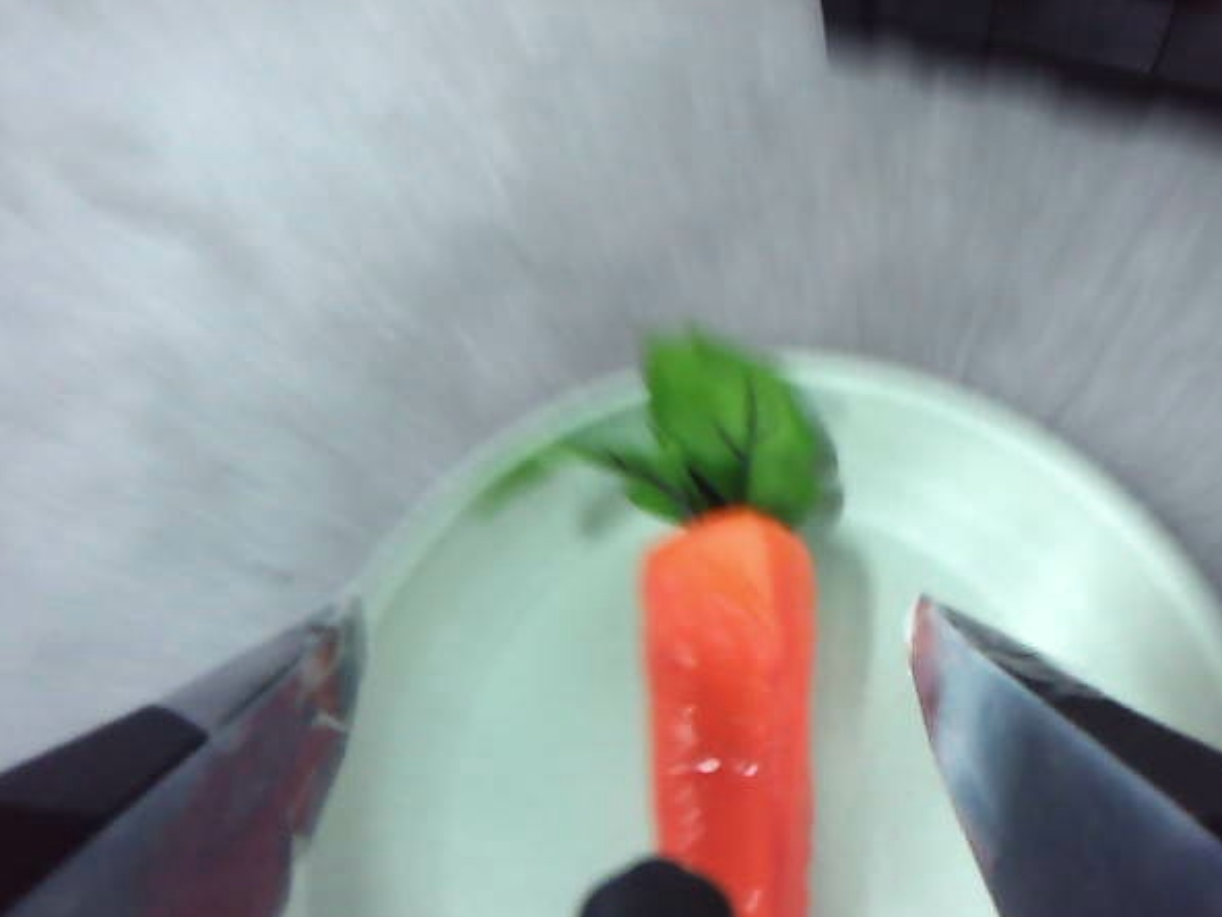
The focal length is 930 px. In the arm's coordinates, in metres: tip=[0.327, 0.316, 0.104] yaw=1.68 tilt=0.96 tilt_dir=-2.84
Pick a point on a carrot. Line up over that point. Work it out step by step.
Carrot: at (727, 694)
Where the gripper would land: (718, 728)
Error right in the image ≈ 0.002 m
Error up in the image ≈ 0.006 m
Image right, in the arm's axes = (cos(yaw), sin(yaw)) = (cos(1.68), sin(1.68)) = (-0.109, 0.994)
Image up, in the arm's axes = (-sin(yaw), cos(yaw)) = (-0.994, -0.109)
Move = error right · image right + error up · image up = 0.002 · (-0.109, 0.994) + 0.006 · (-0.994, -0.109) = (-0.006, 0.001) m
Goal = tip + move = (0.327, 0.316) + (-0.006, 0.001) = (0.321, 0.317) m
Distance to move = √((-0.006)² + 0.001²) = 0.006 m
Lined up before the move (within 0.02 m)? 0.006 < 0.02, so yes
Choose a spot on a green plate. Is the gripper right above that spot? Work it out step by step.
Green plate: at (479, 734)
Where the gripper would land: (718, 728)
Error right in the image ≈ -0.065 m
Error up in the image ≈ 0.011 m
Image right, in the arm's axes = (cos(yaw), sin(yaw)) = (cos(1.68), sin(1.68)) = (-0.109, 0.994)
Image up, in the arm's axes = (-sin(yaw), cos(yaw)) = (-0.994, -0.109)
Move = error right · image right + error up · image up = -0.065 · (-0.109, 0.994) + 0.011 · (-0.994, -0.109) = (-0.004, -0.066) m
Goal = tip + move = (0.327, 0.316) + (-0.004, -0.066) = (0.323, 0.250) m
Distance to move = √((-0.004)² + (-0.066)²) = 0.066 m
Lined up (within 0.02 m)? 0.066 ≥ 0.02, so no
